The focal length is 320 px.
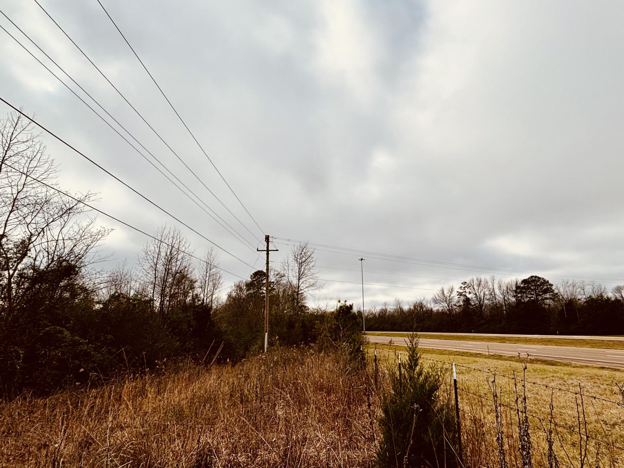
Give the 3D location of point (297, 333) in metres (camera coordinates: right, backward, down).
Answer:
(-0.65, -18.99, 5.95)

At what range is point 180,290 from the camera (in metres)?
21.6

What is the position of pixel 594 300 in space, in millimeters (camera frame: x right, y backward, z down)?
(31560, -32213, 7634)

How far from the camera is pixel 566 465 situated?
4603 mm

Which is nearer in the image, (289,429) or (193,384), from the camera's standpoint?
(289,429)

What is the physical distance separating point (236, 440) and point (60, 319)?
31.1ft

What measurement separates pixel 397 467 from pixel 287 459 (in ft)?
5.27

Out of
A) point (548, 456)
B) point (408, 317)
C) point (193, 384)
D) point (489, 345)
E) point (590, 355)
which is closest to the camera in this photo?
point (548, 456)

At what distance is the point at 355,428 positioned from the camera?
19.5 feet

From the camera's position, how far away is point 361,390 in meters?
7.86

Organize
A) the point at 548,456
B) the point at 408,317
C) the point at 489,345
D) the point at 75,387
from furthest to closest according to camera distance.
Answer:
the point at 408,317 → the point at 489,345 → the point at 75,387 → the point at 548,456

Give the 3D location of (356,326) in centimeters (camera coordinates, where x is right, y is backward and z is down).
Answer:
(186, -1246, 374)

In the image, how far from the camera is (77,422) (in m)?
6.30

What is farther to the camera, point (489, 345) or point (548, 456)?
point (489, 345)

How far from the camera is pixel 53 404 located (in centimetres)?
842

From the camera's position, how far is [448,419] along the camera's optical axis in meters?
4.53

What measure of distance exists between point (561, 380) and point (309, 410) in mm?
8524

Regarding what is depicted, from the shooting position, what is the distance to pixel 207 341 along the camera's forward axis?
1929 cm

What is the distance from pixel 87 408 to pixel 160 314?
555 inches

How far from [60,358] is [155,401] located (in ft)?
19.4

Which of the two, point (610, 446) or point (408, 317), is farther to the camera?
point (408, 317)

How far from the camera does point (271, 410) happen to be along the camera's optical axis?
647 centimetres

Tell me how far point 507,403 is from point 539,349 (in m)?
16.0
